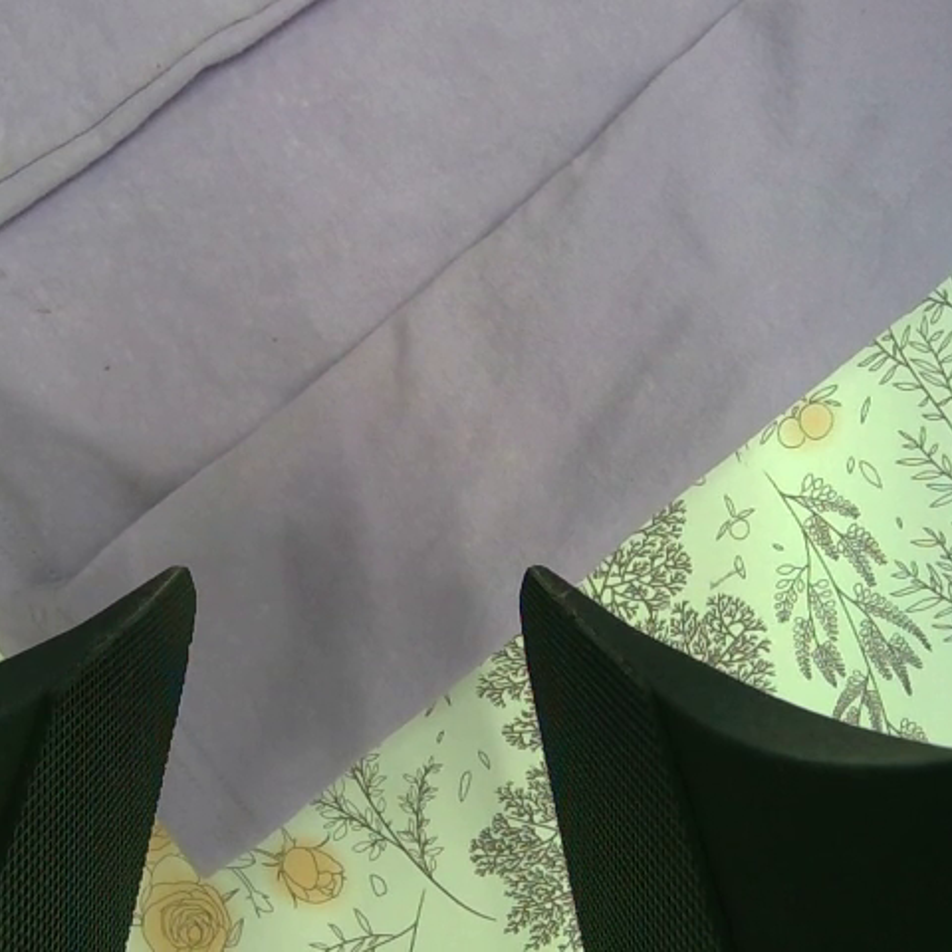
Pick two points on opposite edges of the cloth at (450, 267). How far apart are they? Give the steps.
True size: about 16.7 cm
Opposite edges: (267, 38), (648, 513)
Size in pixels = sqrt((648 - 267)^2 + (513 - 38)^2) = 609 px
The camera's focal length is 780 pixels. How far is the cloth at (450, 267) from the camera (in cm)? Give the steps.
Distance from the camera = focal length * true size / size in pixels = 780 * 16.7 / 609 = 21.4 cm
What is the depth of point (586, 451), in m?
0.217
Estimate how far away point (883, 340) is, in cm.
21.4
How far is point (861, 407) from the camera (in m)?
0.215
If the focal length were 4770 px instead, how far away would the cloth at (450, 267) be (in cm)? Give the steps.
Distance from the camera = focal length * true size / size in pixels = 4770 * 16.7 / 609 = 130.8 cm
